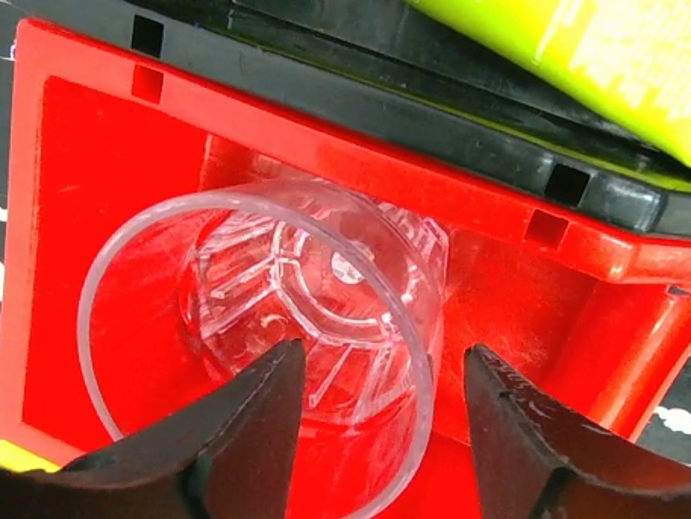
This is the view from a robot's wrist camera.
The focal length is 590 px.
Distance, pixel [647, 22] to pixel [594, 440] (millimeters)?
95 mm.
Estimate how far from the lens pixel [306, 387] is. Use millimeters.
209 mm.
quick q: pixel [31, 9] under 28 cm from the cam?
Yes.
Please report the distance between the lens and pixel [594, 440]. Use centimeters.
8.3 cm.
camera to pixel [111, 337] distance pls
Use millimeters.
150 mm.
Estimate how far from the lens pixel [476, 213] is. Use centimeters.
11.6 cm.
